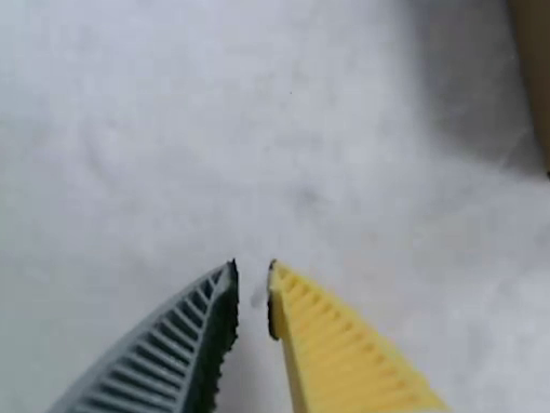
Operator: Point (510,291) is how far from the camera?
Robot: 0.158 metres
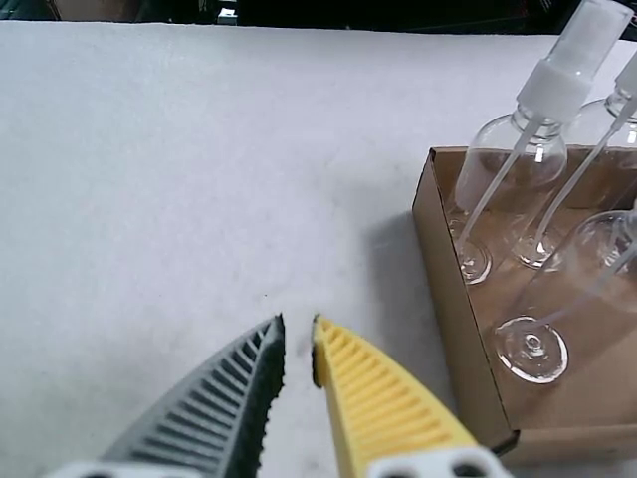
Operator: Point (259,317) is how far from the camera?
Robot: 0.247 metres
